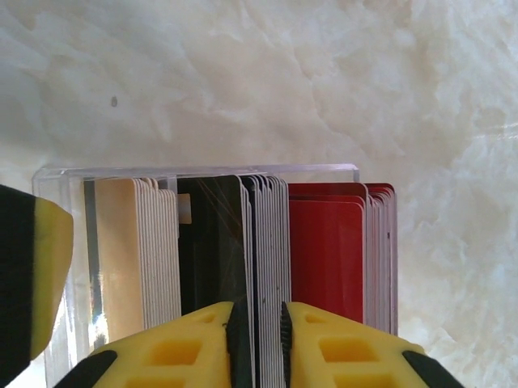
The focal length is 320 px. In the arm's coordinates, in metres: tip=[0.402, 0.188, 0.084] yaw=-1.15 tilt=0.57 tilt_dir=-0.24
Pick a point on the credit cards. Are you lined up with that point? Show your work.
Credit cards: at (324, 250)
Spot straight below the gripper: (257, 314)
Error right in the image ~ 0.022 m
Error up in the image ~ 0.019 m
Image right, in the arm's axes = (cos(yaw), sin(yaw)) = (cos(-1.15), sin(-1.15)) = (0.408, -0.913)
Image up, in the arm's axes = (-sin(yaw), cos(yaw)) = (0.913, 0.408)
Move = error right * image right + error up * image up = 0.022 * (0.408, -0.913) + 0.019 * (0.913, 0.408) = (0.026, -0.012) m
Goal = tip + move = (0.402, 0.188) + (0.026, -0.012) = (0.428, 0.176) m
Length of the move = sqrt(0.026**2 + (-0.012)**2) = 0.029 m
Lined up (within 0.02 m)? 0.029 >= 0.02, so no
